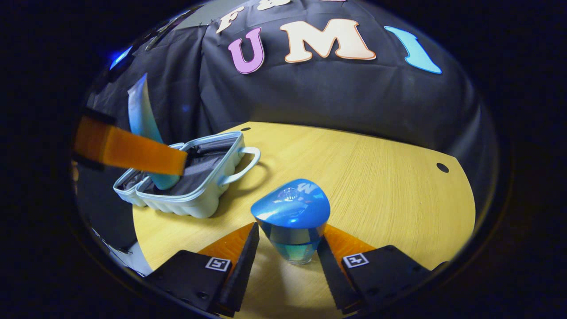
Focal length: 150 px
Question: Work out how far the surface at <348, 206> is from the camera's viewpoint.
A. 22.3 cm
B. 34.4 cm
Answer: A

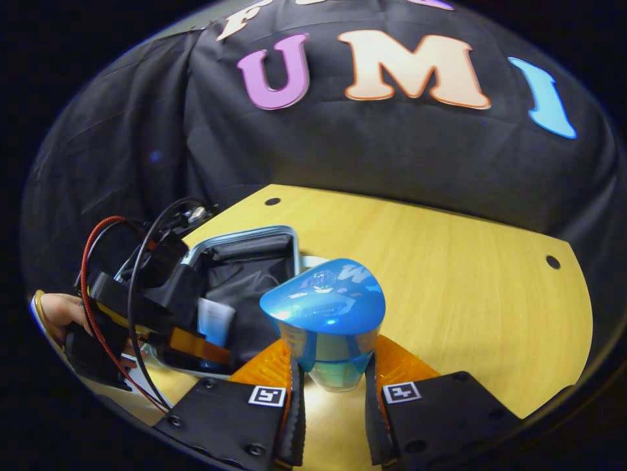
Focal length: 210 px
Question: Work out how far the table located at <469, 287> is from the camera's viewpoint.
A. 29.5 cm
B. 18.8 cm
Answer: A

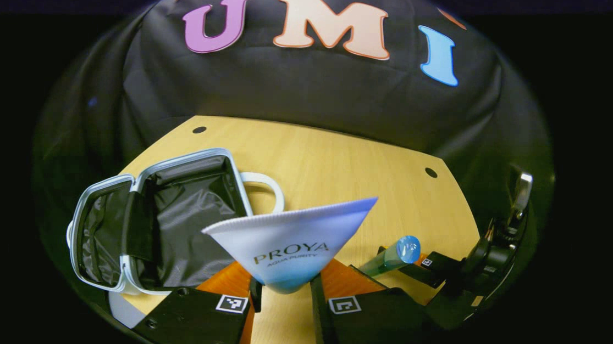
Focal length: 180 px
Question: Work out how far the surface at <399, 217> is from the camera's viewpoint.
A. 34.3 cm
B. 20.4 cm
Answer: A

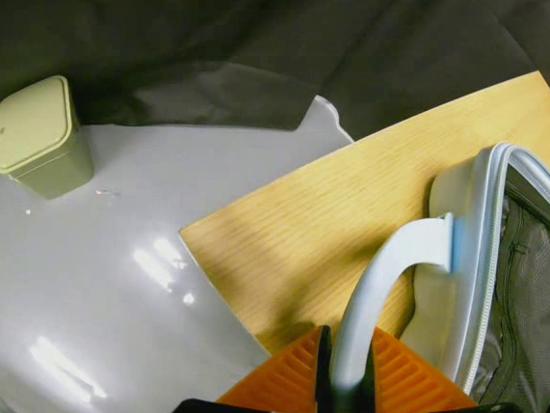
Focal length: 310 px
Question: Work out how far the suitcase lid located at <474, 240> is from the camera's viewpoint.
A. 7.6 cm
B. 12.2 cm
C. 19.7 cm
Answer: B

